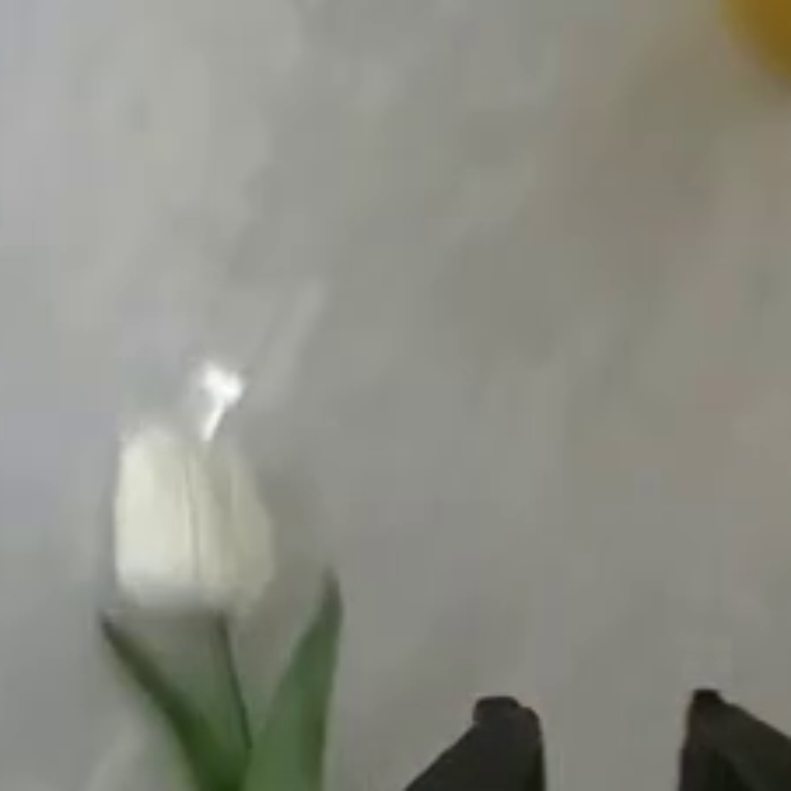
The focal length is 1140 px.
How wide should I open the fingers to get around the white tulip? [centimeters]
My estimate is 3.5 cm.
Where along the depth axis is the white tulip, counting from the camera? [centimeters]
It's 26.7 cm away.
